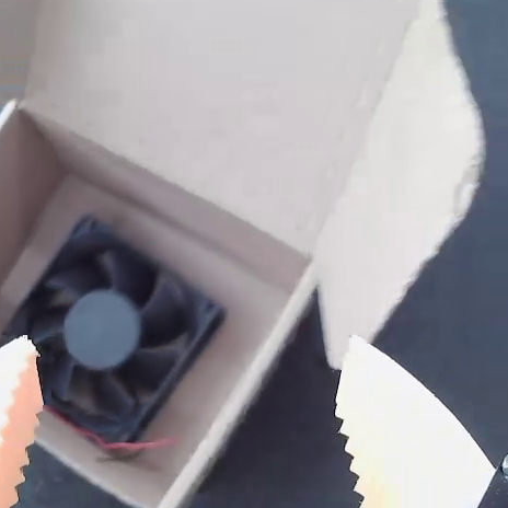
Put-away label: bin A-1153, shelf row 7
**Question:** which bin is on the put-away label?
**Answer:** A-1153

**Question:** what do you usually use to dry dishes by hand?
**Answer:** a dish towel

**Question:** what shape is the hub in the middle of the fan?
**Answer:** The hub is round.

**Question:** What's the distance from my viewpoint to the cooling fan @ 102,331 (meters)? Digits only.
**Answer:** 0.307

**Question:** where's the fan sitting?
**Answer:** inside the cardboard box

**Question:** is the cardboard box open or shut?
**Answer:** open

